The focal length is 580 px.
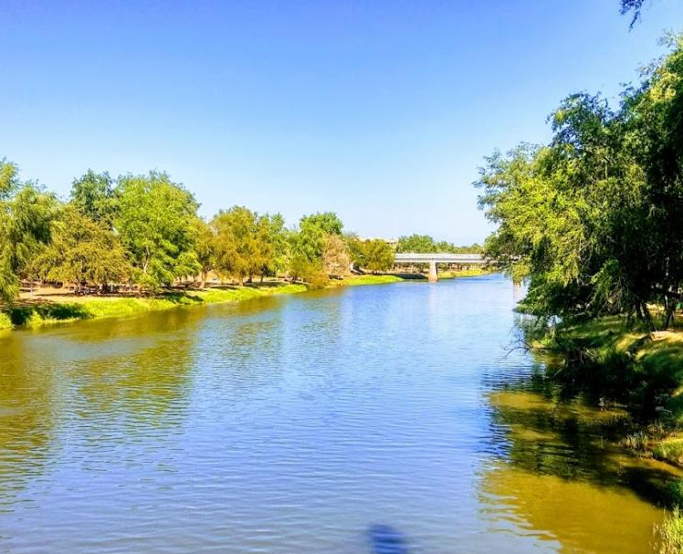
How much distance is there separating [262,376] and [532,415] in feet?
46.9

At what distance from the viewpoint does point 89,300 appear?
6529 centimetres

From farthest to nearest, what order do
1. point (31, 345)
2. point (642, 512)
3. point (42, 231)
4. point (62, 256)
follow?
point (62, 256)
point (42, 231)
point (31, 345)
point (642, 512)

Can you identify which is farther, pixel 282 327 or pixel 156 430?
pixel 282 327

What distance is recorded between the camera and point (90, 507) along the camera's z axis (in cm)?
1449

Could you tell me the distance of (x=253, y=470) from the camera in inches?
673

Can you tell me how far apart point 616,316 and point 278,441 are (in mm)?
25121

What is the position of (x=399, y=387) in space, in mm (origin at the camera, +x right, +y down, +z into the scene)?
(2792, 5325, 28055)

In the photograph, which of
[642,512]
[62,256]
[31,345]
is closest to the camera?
[642,512]

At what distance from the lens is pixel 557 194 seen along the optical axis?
2376 cm

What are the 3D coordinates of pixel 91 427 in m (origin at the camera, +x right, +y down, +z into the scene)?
(-9.27, 5.59, 21.56)

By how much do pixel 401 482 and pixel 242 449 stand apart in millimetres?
5733

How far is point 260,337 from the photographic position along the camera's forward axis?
46014 millimetres

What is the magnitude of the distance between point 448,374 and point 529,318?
84.5 feet

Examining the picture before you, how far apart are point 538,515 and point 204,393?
17.1 m

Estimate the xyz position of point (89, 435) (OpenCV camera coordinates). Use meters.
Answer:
(-8.91, 5.63, 20.58)

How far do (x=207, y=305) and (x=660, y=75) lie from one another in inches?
2600

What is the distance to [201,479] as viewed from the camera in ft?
53.9

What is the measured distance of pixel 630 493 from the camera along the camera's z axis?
1504 cm

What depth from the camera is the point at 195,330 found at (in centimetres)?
4992

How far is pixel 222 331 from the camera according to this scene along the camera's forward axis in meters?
49.5

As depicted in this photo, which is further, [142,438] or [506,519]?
[142,438]

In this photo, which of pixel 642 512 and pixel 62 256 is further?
pixel 62 256
